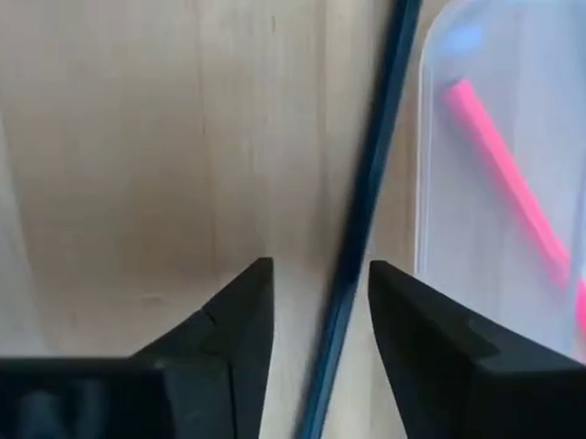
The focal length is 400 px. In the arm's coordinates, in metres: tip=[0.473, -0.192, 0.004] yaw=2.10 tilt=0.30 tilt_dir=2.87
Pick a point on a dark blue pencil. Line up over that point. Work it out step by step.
Dark blue pencil: pixel (358, 232)
Spot straight below the gripper: (308, 279)
Error right in the picture ≈ 0.015 m
Error up in the picture ≈ 0.013 m
Picture right, in the arm's axes = (cos(yaw), sin(yaw)) = (cos(2.10), sin(2.10)) = (-0.505, 0.863)
Picture up, in the arm's axes = (-sin(yaw), cos(yaw)) = (-0.863, -0.505)
Move = error right · picture right + error up · picture up = 0.015 · (-0.505, 0.863) + 0.013 · (-0.863, -0.505) = (-0.019, 0.006) m
New position = tip + move = (0.473, -0.192) + (-0.019, 0.006) = (0.454, -0.186) m
Length of the move = √((-0.019)² + 0.006²) = 0.01992 m
Lined up before the move (within 0.02 m)? 0.01992 < 0.02, so yes
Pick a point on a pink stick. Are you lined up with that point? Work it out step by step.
Pink stick: pixel (523, 214)
Spot straight below the gripper: (308, 279)
Error right in the picture ≈ 0.073 m
Error up in the picture ≈ 0.018 m
Picture right, in the arm's axes = (cos(yaw), sin(yaw)) = (cos(2.10), sin(2.10)) = (-0.505, 0.863)
Picture up, in the arm's axes = (-sin(yaw), cos(yaw)) = (-0.863, -0.505)
Move = error right · picture right + error up · picture up = 0.073 · (-0.505, 0.863) + 0.018 · (-0.863, -0.505) = (-0.052, 0.054) m
New position = tip + move = (0.473, -0.192) + (-0.052, 0.054) = (0.421, -0.138) m
Length of the move = √((-0.052)² + 0.054²) = 0.075 m
Lined up (within 0.02 m)? 0.075 ≥ 0.02, so no
